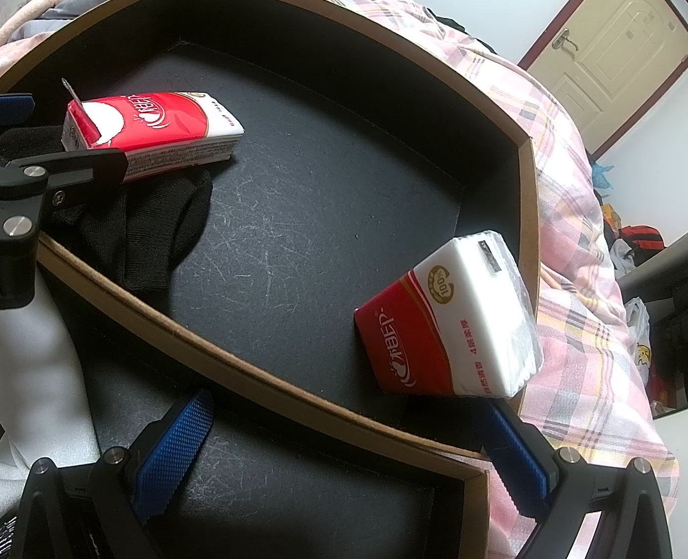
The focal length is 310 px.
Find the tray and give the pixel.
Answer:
(251, 358)

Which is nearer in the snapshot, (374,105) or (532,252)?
(532,252)

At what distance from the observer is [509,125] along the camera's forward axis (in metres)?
0.182

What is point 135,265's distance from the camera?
117 mm

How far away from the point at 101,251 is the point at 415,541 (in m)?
0.204

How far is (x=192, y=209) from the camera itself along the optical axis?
0.463ft

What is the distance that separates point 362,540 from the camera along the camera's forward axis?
0.104 metres

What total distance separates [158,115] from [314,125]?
0.118 meters

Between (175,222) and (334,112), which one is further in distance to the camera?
(334,112)

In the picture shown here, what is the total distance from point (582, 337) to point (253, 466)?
0.657 ft

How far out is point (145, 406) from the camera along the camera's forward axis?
0.342ft

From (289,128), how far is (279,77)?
0.216 feet

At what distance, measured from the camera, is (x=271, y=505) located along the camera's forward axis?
0.103m

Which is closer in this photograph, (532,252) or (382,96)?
(532,252)

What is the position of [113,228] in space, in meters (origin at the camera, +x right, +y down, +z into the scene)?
(-0.104, -0.026, 0.109)

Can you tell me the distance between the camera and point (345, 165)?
0.205m

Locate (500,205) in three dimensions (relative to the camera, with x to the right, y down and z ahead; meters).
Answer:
(0.104, -0.051, 0.183)

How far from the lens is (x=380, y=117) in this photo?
0.221 metres

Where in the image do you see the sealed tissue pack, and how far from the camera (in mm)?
(451,318), 93 mm
